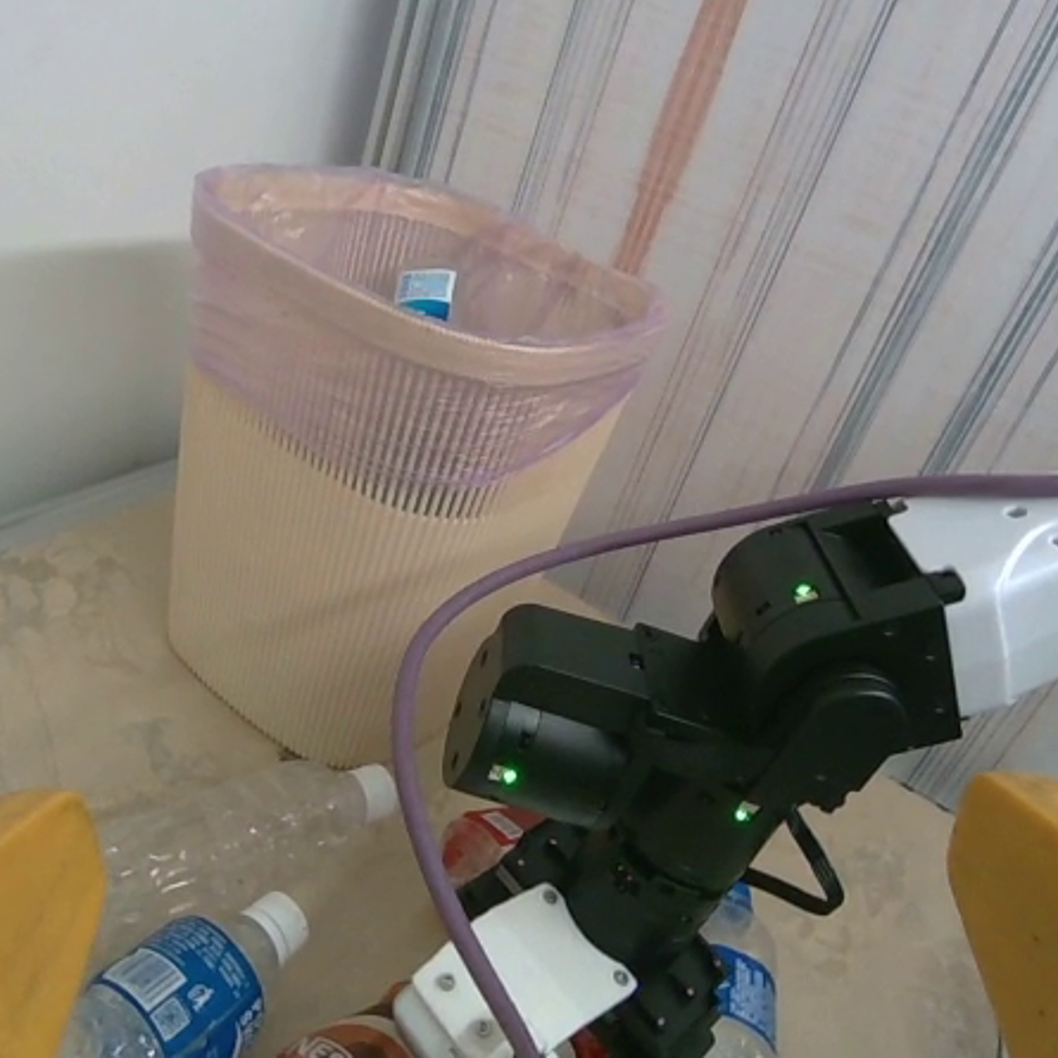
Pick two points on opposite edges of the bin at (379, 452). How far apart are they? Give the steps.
Physical size ~ 37.6 cm
Edges: (218, 694), (458, 194)
Size in pixels = sqrt((458 - 218)**2 + (694 - 194)**2) = 555 px
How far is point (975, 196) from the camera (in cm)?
66.5
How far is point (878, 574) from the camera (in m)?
0.298
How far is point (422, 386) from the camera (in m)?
0.440
